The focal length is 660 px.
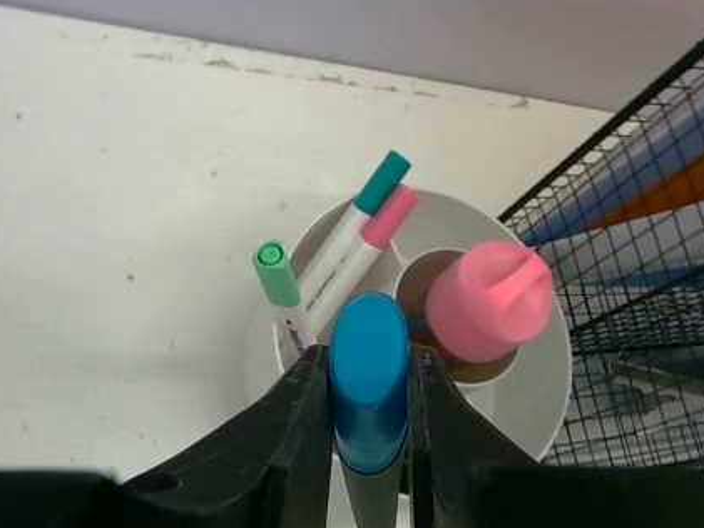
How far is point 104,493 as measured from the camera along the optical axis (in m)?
0.037

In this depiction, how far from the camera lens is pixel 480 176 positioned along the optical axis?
18.29 inches

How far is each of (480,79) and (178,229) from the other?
0.256 meters

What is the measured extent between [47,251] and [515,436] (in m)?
0.251

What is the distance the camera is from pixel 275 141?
417mm

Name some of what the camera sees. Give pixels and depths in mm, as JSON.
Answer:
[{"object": "blue-capped marker", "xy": [368, 376], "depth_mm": 127}]

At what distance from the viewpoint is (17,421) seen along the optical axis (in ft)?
1.006

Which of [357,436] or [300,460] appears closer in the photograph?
[300,460]

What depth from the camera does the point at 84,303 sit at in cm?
33.8

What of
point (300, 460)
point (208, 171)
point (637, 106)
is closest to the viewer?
point (300, 460)

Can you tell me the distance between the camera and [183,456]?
8.7cm

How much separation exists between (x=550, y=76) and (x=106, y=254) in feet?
1.131

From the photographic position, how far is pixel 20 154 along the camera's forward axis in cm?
35.8

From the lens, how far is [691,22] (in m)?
0.453

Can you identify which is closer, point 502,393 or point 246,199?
point 502,393

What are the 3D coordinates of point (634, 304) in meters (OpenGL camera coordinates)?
(0.124, -0.018, -0.278)

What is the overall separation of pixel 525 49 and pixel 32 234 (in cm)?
34.1

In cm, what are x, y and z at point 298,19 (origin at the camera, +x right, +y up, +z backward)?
(-3.3, 15.4, -42.0)
